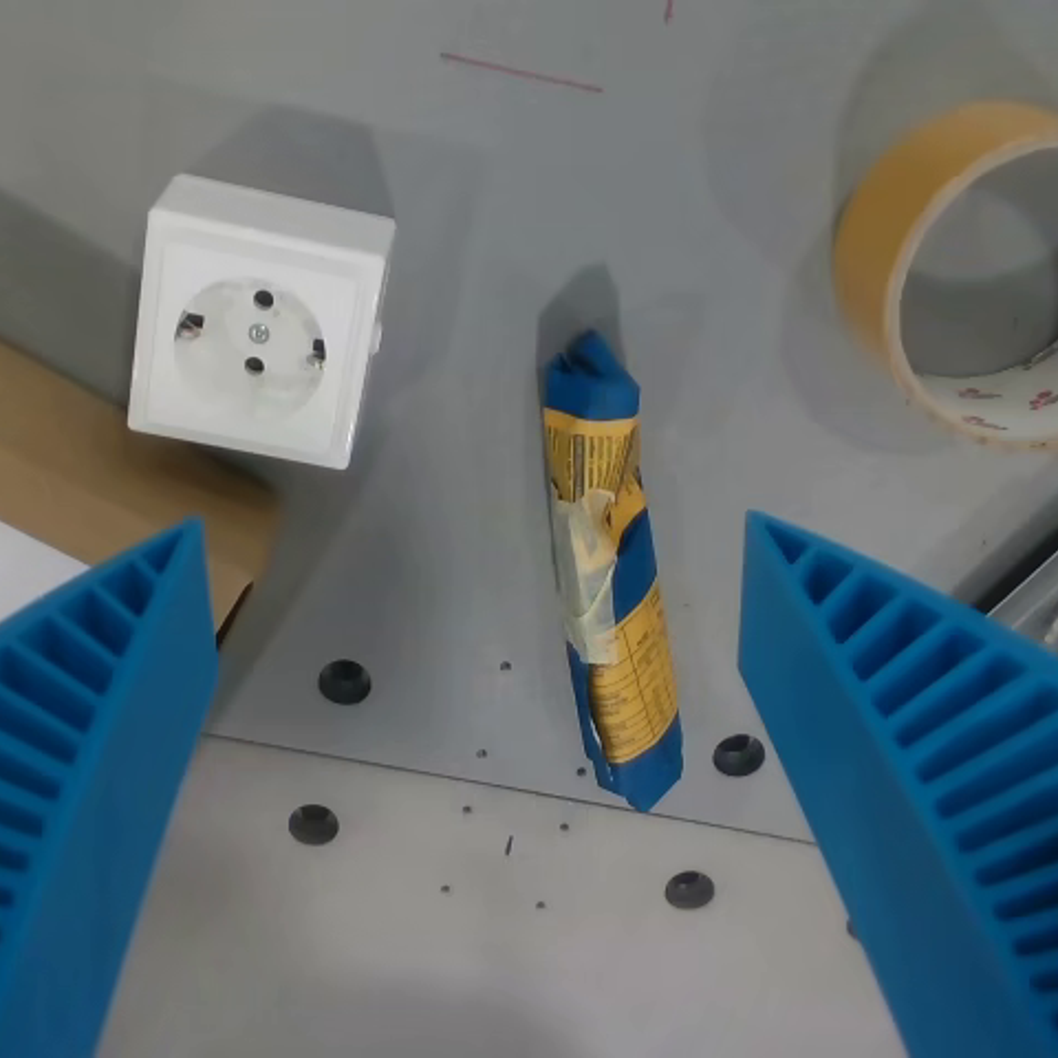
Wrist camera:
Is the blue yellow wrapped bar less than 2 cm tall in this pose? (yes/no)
no

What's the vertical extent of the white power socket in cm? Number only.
5.0

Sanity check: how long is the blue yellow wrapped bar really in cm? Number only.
15.3

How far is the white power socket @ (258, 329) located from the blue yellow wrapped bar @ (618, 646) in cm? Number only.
14.3

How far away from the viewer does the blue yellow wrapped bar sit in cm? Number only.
40.6

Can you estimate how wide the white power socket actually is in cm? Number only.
6.2

